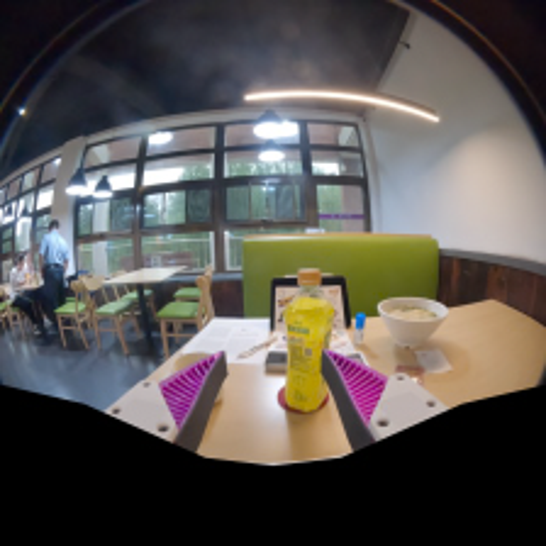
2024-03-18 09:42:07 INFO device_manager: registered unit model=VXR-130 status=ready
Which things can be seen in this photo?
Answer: There are tables, chairs, a green bench seat, windows, hanging lamps, people, a bottle, a bowl, papers and two gripper fingers.
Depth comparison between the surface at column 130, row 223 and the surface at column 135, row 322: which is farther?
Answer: surface at column 130, row 223
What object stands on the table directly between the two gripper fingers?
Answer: It is a bottle of yellow drink.
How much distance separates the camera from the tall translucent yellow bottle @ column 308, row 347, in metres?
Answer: 0.24
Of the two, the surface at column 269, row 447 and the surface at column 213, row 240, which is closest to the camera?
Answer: surface at column 269, row 447
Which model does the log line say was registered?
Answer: VXR-130
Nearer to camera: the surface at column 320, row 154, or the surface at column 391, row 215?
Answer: surface at column 391, row 215
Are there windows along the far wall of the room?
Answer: Yes, there are windows along the far wall.
